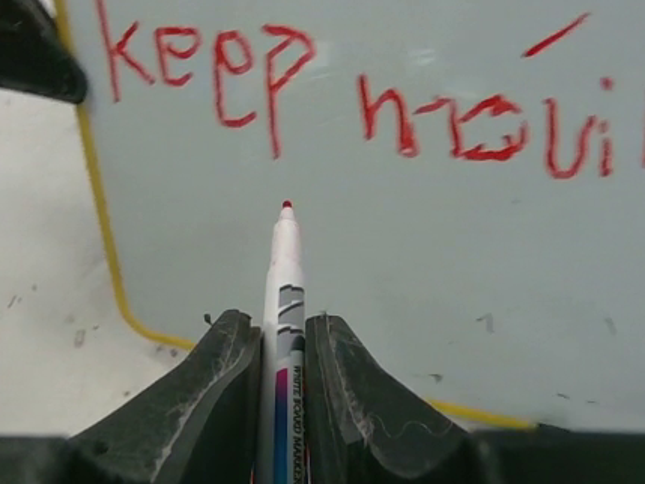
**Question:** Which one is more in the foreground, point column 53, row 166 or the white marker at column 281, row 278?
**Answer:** The white marker at column 281, row 278.

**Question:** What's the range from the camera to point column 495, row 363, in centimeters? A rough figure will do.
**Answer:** 28 centimeters.

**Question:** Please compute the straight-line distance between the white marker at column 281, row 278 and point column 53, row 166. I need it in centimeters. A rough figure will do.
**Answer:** 36 centimeters.

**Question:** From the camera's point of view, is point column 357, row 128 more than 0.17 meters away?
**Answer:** Yes.

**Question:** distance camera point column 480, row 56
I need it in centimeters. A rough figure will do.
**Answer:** 22 centimeters.

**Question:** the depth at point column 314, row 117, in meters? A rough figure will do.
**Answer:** 0.25 meters.

